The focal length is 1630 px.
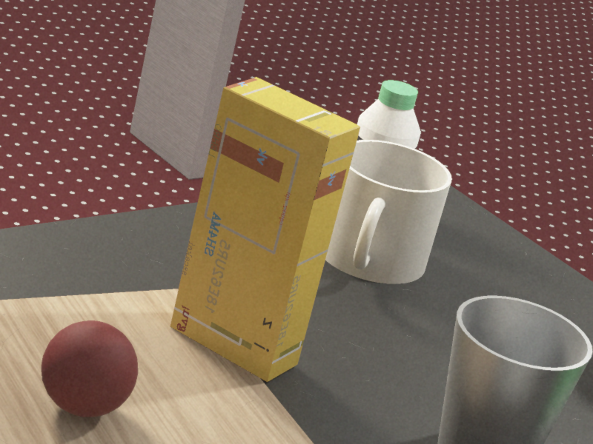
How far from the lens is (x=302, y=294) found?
107.5 centimetres

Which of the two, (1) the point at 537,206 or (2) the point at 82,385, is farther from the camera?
(1) the point at 537,206

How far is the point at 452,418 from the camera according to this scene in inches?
40.90

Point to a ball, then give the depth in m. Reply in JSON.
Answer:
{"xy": [90, 368], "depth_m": 0.971}

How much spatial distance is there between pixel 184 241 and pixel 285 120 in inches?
9.71

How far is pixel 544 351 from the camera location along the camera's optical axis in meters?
1.068

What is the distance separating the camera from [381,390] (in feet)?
3.663

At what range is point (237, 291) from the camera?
3.554ft

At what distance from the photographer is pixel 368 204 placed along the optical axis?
4.049 feet

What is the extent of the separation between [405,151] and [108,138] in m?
1.726

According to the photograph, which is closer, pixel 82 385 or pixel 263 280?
pixel 82 385

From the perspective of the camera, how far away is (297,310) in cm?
108.0

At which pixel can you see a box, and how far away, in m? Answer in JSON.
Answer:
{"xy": [262, 226], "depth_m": 1.058}

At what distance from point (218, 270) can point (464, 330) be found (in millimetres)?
177

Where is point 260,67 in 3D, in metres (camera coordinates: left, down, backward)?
(0.076, -0.328, -3.471)

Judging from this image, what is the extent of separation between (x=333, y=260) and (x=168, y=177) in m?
1.641

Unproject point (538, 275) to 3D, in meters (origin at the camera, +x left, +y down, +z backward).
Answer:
(-0.198, 0.044, -1.335)

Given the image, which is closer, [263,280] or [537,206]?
[263,280]

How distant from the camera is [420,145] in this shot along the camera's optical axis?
328.3 centimetres
